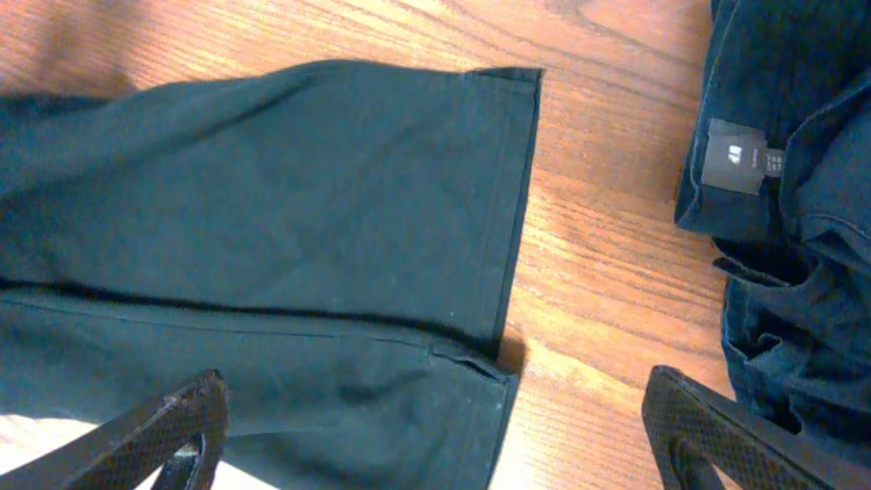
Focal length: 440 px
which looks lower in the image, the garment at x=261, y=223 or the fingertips the fingertips
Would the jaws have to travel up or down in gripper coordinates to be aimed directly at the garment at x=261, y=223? down
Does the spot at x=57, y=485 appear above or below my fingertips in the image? below
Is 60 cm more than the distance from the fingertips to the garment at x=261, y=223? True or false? true
